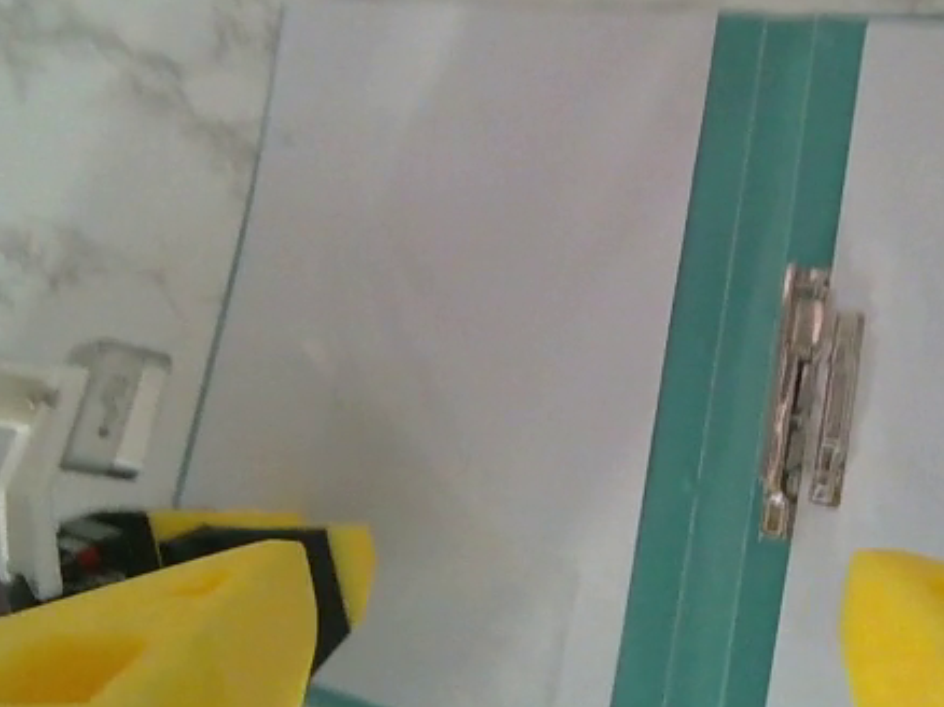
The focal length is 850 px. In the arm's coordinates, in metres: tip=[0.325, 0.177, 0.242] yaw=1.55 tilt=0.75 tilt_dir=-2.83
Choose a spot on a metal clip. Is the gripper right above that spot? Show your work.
Metal clip: at (815, 410)
Where the gripper would land: (767, 525)
Gap right in the picture ~ 0.019 m
Gap up in the picture ~ 0.040 m
Picture right, in the arm's axes = (cos(yaw), sin(yaw)) = (cos(1.55), sin(1.55)) = (0.021, 1.000)
Picture up, in the arm's axes = (-sin(yaw), cos(yaw)) = (-1.000, 0.021)
Move = gap right * picture right + gap up * picture up = 0.019 * (0.021, 1.000) + 0.040 * (-1.000, 0.021) = (-0.040, 0.020) m
New position = tip + move = (0.325, 0.177) + (-0.040, 0.020) = (0.285, 0.197) m
Distance to move = sqrt((-0.040)**2 + 0.020**2) = 0.045 m
Lined up (within 0.02 m)? 0.045 >= 0.02, so no
